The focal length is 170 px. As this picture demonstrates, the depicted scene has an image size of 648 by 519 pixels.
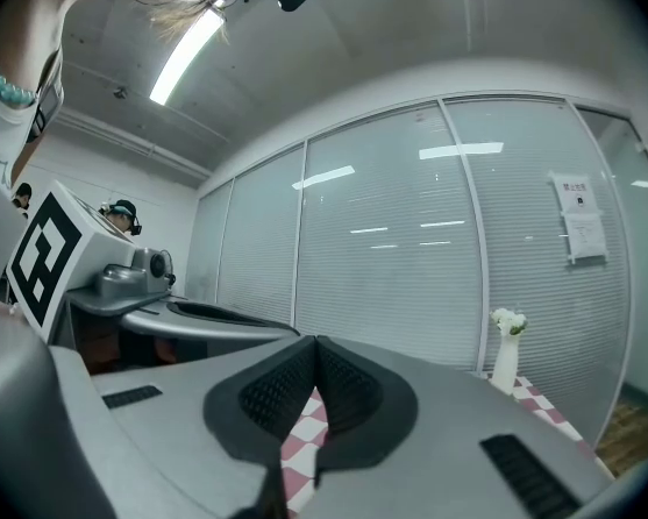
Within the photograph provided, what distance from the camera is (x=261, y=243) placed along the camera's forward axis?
1422 mm

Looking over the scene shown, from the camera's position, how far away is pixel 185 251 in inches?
89.20

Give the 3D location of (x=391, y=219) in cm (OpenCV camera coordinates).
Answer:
(37.6, -22.1, 92.4)

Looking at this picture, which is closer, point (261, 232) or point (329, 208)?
point (329, 208)

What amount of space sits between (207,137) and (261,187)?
211.9 centimetres

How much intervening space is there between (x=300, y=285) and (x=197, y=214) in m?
2.379

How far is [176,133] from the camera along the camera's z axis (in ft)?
6.584

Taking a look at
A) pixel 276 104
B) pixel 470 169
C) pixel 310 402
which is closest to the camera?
pixel 310 402

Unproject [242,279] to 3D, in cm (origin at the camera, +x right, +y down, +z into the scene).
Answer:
(-73.4, 18.9, 148.6)

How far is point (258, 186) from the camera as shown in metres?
1.578

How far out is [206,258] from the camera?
1.917 m

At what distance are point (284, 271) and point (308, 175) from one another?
76.8cm

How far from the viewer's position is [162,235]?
197.6cm

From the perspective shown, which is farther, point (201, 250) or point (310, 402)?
point (201, 250)

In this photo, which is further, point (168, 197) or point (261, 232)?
point (168, 197)

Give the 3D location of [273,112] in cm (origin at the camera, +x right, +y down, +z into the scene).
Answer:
(-62.3, -184.8, 173.6)

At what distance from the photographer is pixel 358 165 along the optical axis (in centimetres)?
106.6

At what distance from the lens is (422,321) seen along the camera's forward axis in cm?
77.6

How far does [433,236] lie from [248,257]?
4.623ft

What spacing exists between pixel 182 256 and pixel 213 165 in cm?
156.3

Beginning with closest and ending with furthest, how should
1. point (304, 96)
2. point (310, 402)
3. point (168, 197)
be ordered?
point (310, 402) → point (304, 96) → point (168, 197)

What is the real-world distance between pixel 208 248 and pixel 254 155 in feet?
4.120

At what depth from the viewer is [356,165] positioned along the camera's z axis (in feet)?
3.533
